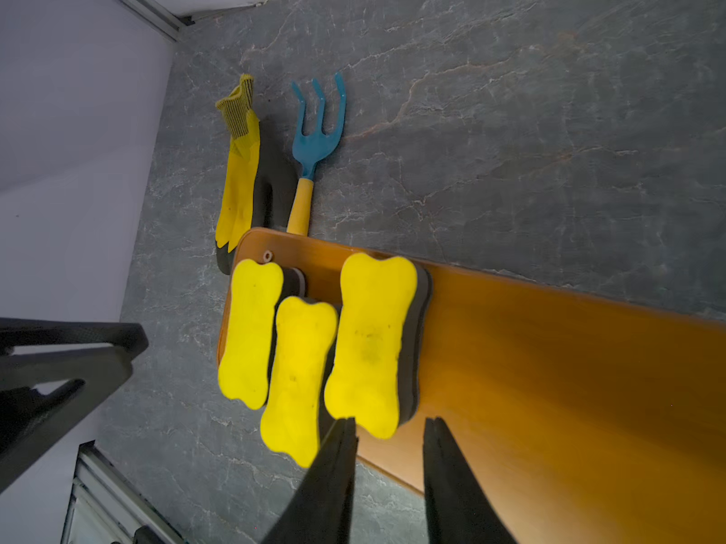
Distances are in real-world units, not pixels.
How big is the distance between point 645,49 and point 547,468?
29.6cm

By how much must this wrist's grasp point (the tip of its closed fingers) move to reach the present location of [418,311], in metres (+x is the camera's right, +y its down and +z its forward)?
(0.016, -0.032, 0.036)

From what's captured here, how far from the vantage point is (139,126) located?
0.554m

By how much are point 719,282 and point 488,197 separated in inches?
6.51

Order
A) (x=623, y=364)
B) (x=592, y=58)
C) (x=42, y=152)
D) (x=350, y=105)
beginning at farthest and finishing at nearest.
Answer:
1. (x=42, y=152)
2. (x=350, y=105)
3. (x=592, y=58)
4. (x=623, y=364)

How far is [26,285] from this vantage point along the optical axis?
19.05 inches

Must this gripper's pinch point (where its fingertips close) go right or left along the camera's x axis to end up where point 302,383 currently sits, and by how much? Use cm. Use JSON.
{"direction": "left", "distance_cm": 3.6}

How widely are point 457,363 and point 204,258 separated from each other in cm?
43.0

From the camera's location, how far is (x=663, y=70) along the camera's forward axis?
0.211 m

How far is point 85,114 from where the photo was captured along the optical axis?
1.648ft

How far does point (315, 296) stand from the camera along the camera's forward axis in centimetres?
17.4

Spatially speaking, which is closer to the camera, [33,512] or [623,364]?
[623,364]

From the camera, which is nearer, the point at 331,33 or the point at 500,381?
the point at 500,381

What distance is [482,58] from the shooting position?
0.282 m

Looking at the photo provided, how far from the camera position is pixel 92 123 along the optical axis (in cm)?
50.9

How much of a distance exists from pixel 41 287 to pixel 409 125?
1.907ft

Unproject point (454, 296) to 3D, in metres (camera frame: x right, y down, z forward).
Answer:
(0.042, 0.010, 0.136)

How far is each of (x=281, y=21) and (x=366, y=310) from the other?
1.541 ft

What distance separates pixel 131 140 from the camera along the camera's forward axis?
54.9 cm

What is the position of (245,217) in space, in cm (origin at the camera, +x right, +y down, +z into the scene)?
(-14.3, -6.3, 38.8)

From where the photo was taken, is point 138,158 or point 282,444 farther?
point 138,158

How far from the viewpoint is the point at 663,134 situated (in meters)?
0.209

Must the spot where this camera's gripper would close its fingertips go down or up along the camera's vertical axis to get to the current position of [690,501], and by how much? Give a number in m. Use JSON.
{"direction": "down", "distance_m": 0.022}

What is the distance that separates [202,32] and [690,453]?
28.30 inches

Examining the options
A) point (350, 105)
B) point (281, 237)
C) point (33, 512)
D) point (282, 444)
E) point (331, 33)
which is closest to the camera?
point (282, 444)

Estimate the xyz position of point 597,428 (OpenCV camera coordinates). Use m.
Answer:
(0.087, 0.054, 0.107)

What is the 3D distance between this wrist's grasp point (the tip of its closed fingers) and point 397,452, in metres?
0.057
